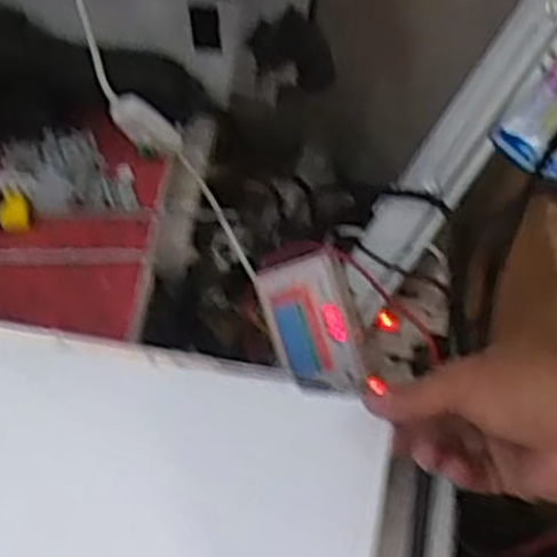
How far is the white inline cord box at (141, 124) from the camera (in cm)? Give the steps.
Edge pixels: (116, 98), (173, 154)
Real size ~ 5.2 cm
Apparent size = sqrt((173 - 116)**2 + (154 - 98)**2) = 80 px
Focal length ~ 880 px
Distance = focal length * real size / apparent size = 880 * 5.2 / 80 = 57.2 cm
